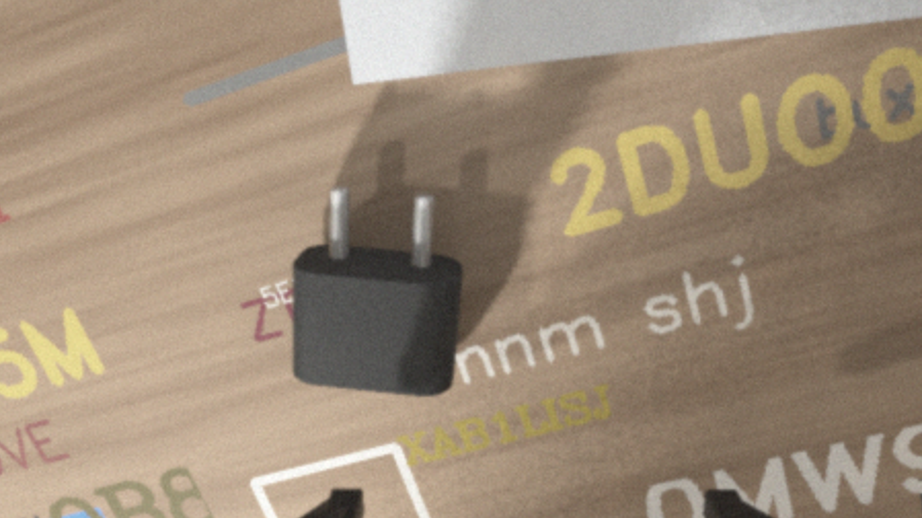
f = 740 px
The plug sideways from the fingers: how far in centimetres?
Answer: Left: 3.5 cm.
how far sideways is the surface at (590, 280) from the tool tip
Answer in centimetres.
Answer: Right: 1.5 cm.
Sideways distance, fingertips to the surface at (40, 354) in centimetres?
Answer: Left: 12.9 cm.
Could you tell me the side and height adjustment to line the gripper up with the surface at (66, 395) in centimetres?
Answer: Left: 12.4 cm, up: 0.5 cm.
How far in the gripper's pointing direction does the plug lie beyond the fingertips in centimetres?
Answer: 1.2 cm.
How far must you still advance to be level with the surface at (40, 354) in centimetres?
Answer: 3.7 cm.
